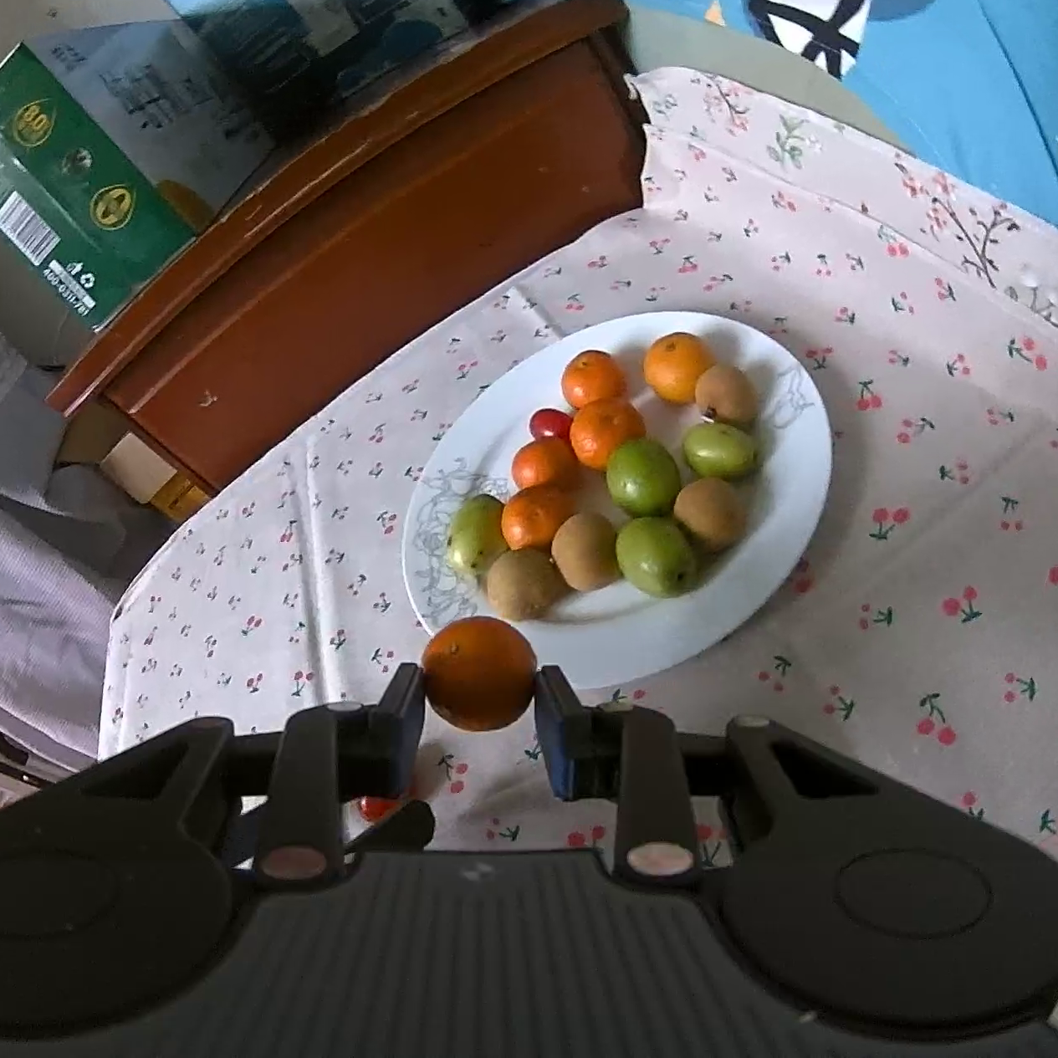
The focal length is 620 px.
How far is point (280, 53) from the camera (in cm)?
44.9
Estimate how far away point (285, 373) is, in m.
0.434
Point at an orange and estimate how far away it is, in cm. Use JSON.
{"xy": [672, 365], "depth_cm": 25.6}
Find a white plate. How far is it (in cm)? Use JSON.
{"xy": [616, 633], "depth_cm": 22.3}
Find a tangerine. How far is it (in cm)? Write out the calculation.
Pixel: (602, 425)
Opposite edges: (574, 453), (632, 405)
Apparent size = √((632 - 574)² + (453 - 405)²) = 75 px
Physical size ≈ 3.3 cm
Depth = focal length × physical size / apparent size = 620 × 3.3 / 75 = 27.3 cm
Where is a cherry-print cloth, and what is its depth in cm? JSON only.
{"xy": [960, 633], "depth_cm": 15.6}
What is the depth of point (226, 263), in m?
0.351
